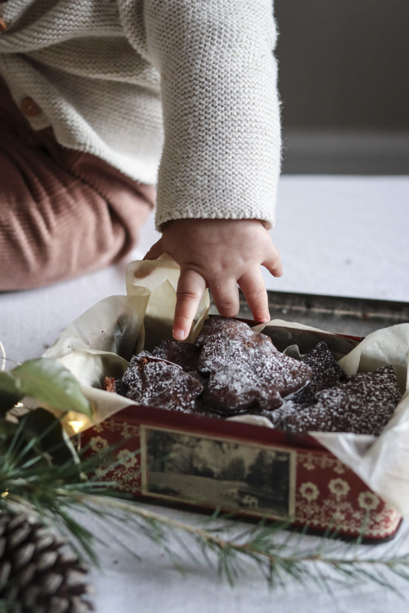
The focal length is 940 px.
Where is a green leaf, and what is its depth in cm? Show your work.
Pixel: (51, 385)
Endpoints: (18, 366), (90, 407)
Span in pixels = √((90 − 18)² + (407 − 366)²) = 83 px
True span ≈ 4.4 cm
Distance = focal length × true span ÷ span in pixels = 940 × 4.4 ÷ 83 = 49.8 cm
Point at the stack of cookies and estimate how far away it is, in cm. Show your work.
Pixel: (259, 383)
Endpoints: (129, 366), (397, 403)
Span in pixels = √((397 − 129)² + (403 − 366)²) = 271 px
True span ≈ 16.2 cm
Distance = focal length × true span ÷ span in pixels = 940 × 16.2 ÷ 271 = 56.2 cm
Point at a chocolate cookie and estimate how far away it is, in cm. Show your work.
Pixel: (348, 405)
Endpoints: (281, 426), (399, 390)
Span in pixels = √((399 − 281)² + (426 − 390)²) = 123 px
True span ≈ 7.1 cm
Distance = focal length × true span ÷ span in pixels = 940 × 7.1 ÷ 123 = 54.3 cm
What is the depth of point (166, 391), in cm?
55.7
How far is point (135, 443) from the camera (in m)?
0.52
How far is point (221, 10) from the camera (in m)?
0.71
